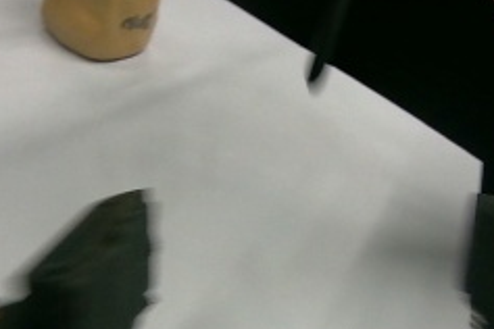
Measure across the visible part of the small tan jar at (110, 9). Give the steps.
Actual size: about 8.1 cm
Endpoints: (42, 9), (157, 9)
Size in pixels = 157 - 42 = 115 px
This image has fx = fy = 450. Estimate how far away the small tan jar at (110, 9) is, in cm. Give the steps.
Distance = focal length * actual size / size in pixels = 450 * 8.1 / 115 = 31.7 cm
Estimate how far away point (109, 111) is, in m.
0.30
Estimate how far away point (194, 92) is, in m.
0.36
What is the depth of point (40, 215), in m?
0.22
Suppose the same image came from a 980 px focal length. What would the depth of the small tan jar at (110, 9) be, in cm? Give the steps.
Distance = focal length * actual size / size in pixels = 980 * 8.1 / 115 = 69.0 cm
